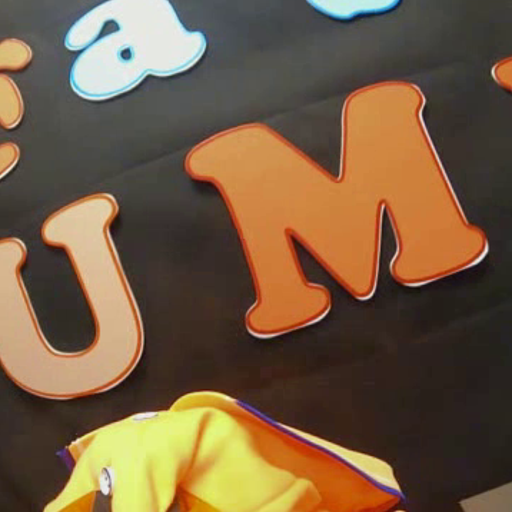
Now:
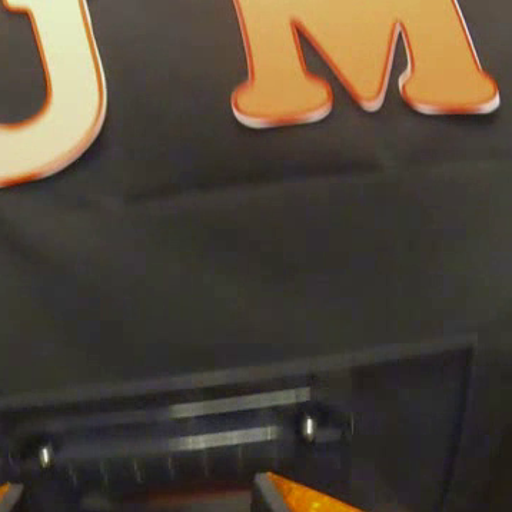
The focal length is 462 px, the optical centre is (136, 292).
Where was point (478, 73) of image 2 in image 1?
[465, 227]
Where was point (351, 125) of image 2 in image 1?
[351, 317]
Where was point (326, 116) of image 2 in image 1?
[328, 315]
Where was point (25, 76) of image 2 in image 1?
[73, 305]
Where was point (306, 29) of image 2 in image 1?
[300, 235]
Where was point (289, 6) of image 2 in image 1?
[282, 216]
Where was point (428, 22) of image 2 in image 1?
[410, 188]
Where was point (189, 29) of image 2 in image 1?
[202, 255]
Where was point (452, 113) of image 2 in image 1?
[444, 277]
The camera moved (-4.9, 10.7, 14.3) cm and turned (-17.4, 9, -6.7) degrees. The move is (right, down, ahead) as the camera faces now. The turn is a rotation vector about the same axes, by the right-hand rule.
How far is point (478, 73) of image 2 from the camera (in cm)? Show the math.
In image 1: (465, 227)
Lens distortion: too large to triangulate
Depth by eye ≈ 39.3 cm
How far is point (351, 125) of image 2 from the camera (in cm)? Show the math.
In image 1: (351, 317)
Lens distortion: too large to triangulate
Depth by eye ≈ 45.8 cm
